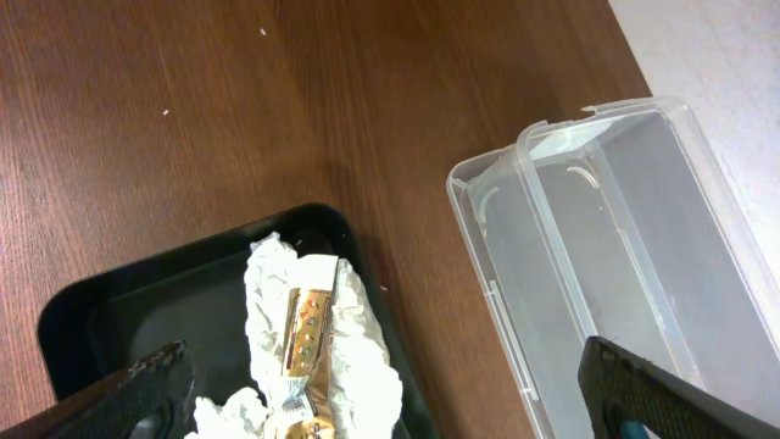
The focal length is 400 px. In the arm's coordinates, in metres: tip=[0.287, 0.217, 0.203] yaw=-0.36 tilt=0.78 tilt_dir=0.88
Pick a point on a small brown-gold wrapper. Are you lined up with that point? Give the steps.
Small brown-gold wrapper: at (306, 335)
Spot straight below the gripper: (305, 341)
Offset right in the picture: about 0.001 m
Offset up in the picture: about 0.004 m
Picture right, in the arm's axes = (cos(yaw), sin(yaw)) = (cos(-0.36), sin(-0.36)) = (0.936, -0.352)
Picture up, in the arm's axes = (-sin(yaw), cos(yaw)) = (0.352, 0.936)
Move = offset right * picture right + offset up * picture up = 0.001 * (0.936, -0.352) + 0.004 * (0.352, 0.936) = (0.002, 0.003) m
New position = tip + move = (0.287, 0.217) + (0.002, 0.003) = (0.289, 0.220) m
Length of the move = sqrt(0.002^2 + 0.003^2) = 0.004 m
Lined up (within 0.02 m)? 0.004 < 0.02, so yes
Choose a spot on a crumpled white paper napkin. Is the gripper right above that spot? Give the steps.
Crumpled white paper napkin: at (360, 355)
Spot straight below the gripper: (305, 341)
Offset right in the picture: about 0.040 m
Offset up in the picture: about -0.009 m
Picture right, in the arm's axes = (cos(yaw), sin(yaw)) = (cos(-0.36), sin(-0.36)) = (0.936, -0.352)
Picture up, in the arm's axes = (-sin(yaw), cos(yaw)) = (0.352, 0.936)
Move = offset right * picture right + offset up * picture up = 0.040 * (0.936, -0.352) + (-0.009) * (0.352, 0.936) = (0.034, -0.023) m
New position = tip + move = (0.287, 0.217) + (0.034, -0.023) = (0.321, 0.194) m
Length of the move = sqrt(0.034^2 + (-0.023)^2) = 0.041 m
Lined up (within 0.02 m)? 0.041 >= 0.02, so no
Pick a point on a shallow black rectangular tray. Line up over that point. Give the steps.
Shallow black rectangular tray: at (135, 306)
Spot straight below the gripper: (305, 341)
Offset right in the picture: about -0.109 m
Offset up in the picture: about 0.021 m
Picture right, in the arm's axes = (cos(yaw), sin(yaw)) = (cos(-0.36), sin(-0.36)) = (0.936, -0.352)
Picture up, in the arm's axes = (-sin(yaw), cos(yaw)) = (0.352, 0.936)
Move = offset right * picture right + offset up * picture up = -0.109 * (0.936, -0.352) + 0.021 * (0.352, 0.936) = (-0.095, 0.058) m
New position = tip + move = (0.287, 0.217) + (-0.095, 0.058) = (0.192, 0.275) m
Length of the move = sqrt((-0.095)^2 + 0.058^2) = 0.111 m
Lined up to begin with (within 0.02 m)? 0.111 >= 0.02, so no
